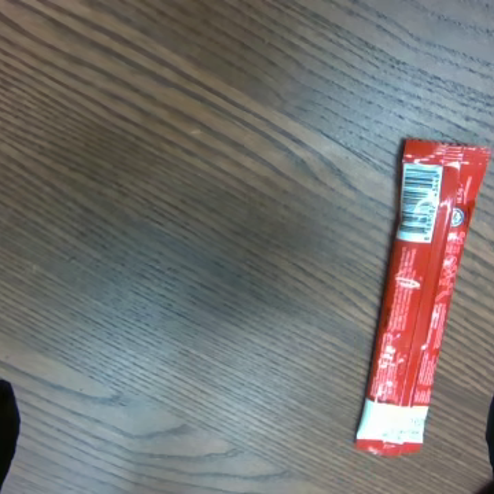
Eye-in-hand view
the slim red sachet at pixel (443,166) alignment move from the gripper's centerline: Right by 0.084 metres and up by 0.021 metres
the slim red sachet ahead of fingertips along the approach axis: 0.113 metres
